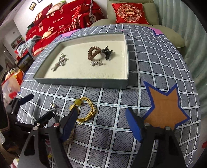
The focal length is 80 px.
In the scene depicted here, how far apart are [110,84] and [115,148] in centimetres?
11.9

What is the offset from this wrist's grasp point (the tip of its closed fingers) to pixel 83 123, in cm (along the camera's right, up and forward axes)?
(-3.6, -3.1, 1.0)

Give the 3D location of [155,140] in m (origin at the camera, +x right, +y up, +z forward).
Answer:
(0.099, -0.095, 0.097)

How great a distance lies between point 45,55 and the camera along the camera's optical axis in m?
0.338

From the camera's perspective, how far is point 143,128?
0.065 meters

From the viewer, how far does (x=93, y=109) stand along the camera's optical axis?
5.62 inches

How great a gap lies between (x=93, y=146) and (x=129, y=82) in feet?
0.493

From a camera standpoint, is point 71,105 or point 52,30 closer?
point 71,105

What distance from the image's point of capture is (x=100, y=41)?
0.882 ft

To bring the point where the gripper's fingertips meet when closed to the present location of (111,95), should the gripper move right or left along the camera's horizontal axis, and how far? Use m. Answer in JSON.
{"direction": "right", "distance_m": 0.020}

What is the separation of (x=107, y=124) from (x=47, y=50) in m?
0.527

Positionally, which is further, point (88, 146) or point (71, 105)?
point (71, 105)

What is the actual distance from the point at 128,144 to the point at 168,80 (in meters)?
0.174

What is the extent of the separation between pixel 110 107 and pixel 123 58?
136 millimetres

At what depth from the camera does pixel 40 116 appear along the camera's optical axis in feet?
0.532

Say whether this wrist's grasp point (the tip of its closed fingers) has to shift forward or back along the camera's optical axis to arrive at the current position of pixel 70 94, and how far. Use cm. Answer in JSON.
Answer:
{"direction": "forward", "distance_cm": 4.6}

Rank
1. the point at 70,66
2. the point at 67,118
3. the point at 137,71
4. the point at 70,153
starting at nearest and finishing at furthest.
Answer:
the point at 67,118 < the point at 70,153 < the point at 137,71 < the point at 70,66

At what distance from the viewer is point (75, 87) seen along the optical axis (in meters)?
0.183

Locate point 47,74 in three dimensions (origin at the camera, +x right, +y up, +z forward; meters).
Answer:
(-0.198, 0.052, 0.237)

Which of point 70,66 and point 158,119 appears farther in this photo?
point 70,66

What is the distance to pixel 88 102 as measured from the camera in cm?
15.0

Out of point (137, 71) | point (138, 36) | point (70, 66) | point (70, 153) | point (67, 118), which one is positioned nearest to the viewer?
point (67, 118)

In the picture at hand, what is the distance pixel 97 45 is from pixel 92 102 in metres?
0.210

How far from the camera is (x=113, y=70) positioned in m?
0.187

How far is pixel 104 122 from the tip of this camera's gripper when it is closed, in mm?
26

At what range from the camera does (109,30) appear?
0.324 meters

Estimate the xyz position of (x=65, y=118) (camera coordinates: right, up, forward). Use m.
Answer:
(-0.041, -0.035, 0.080)
